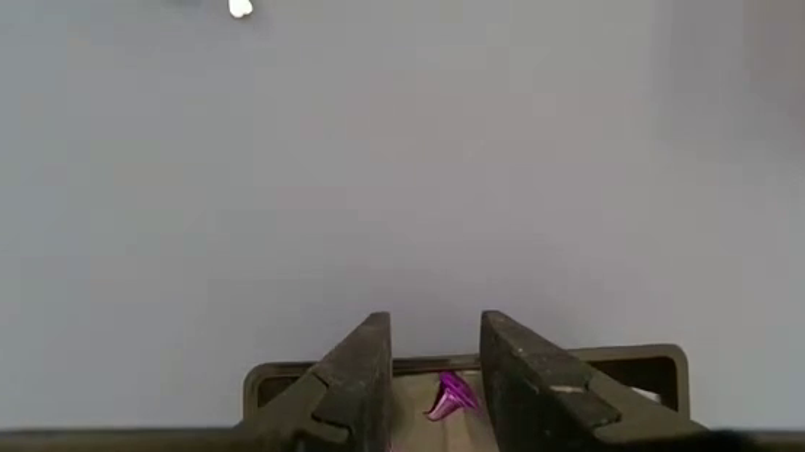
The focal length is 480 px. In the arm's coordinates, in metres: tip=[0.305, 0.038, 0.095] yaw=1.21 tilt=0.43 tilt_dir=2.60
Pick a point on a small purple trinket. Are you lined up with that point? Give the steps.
Small purple trinket: pixel (456, 398)
Going straight down, the gripper lands at: (398, 318)
Offset right in the image ≈ 0.025 m
Offset up in the image ≈ -0.034 m
Image right, in the arm's axes = (cos(yaw), sin(yaw)) = (cos(1.21), sin(1.21)) = (0.353, 0.936)
Image up, in the arm's axes = (-sin(yaw), cos(yaw)) = (-0.936, 0.353)
Move = offset right * image right + offset up * image up = 0.025 * (0.353, 0.936) + (-0.034) * (-0.936, 0.353) = (0.041, 0.011) m
Target = tip + move = (0.305, 0.038) + (0.041, 0.011) = (0.346, 0.049) m
Distance to move = sqrt(0.041^2 + 0.011^2) = 0.042 m
Lined up (within 0.02 m)? 0.042 >= 0.02, so no
